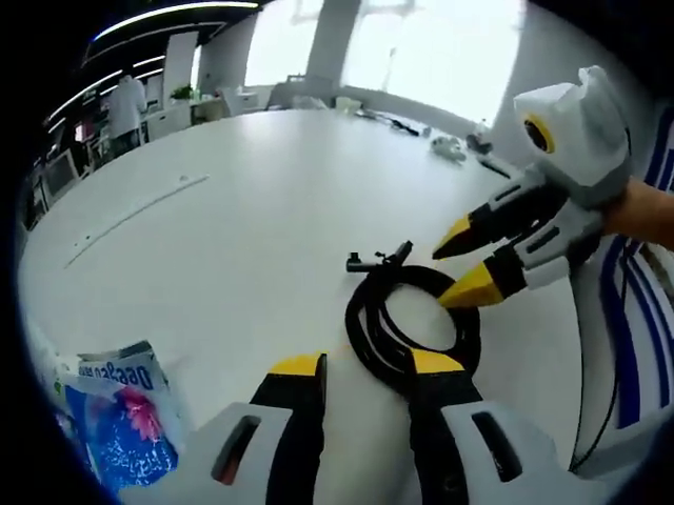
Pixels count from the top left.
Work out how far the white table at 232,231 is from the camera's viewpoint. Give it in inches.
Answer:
7.8
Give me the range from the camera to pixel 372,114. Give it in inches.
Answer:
40.2
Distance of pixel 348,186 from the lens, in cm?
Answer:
30.9
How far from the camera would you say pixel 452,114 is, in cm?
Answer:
163.2
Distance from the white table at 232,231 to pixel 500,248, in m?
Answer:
0.234
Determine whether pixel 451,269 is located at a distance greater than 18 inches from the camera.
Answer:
no
